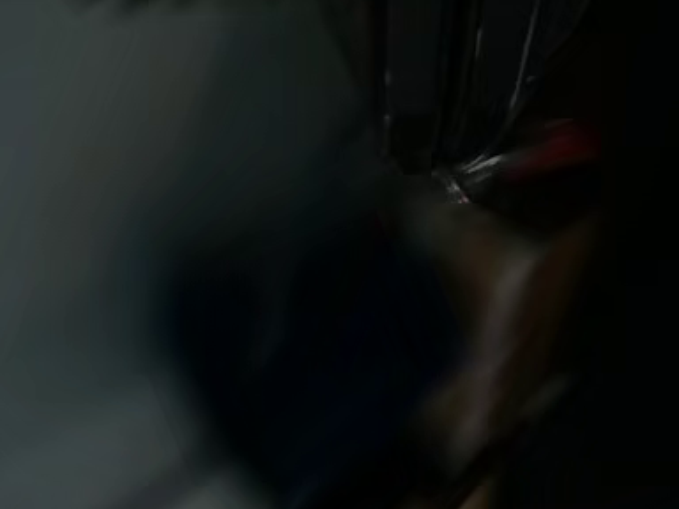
Input: Say the depth of pixel <25, 474>. (in millimeters)
Output: about 870 mm
Input: Say the depth of pixel <32, 490>. (in millimeters)
Output: about 884 mm
Input: Say the depth of pixel <34, 502>. (in millimeters)
Output: about 894 mm
Input: Say the depth of pixel <319, 442>. (in millimeters)
Output: about 860 mm
Input: Say the depth of pixel <474, 50>. (in millimeters)
Output: about 75 mm
Input: Say the depth of pixel <209, 214>. (in millimeters)
Output: about 839 mm
Input: From this vantage point, how far off is pixel <53, 508> in millimeters?
Output: about 916 mm
Input: How far are pixel <209, 214> and pixel <319, 442> from each other in millimeters?
Output: about 308 mm
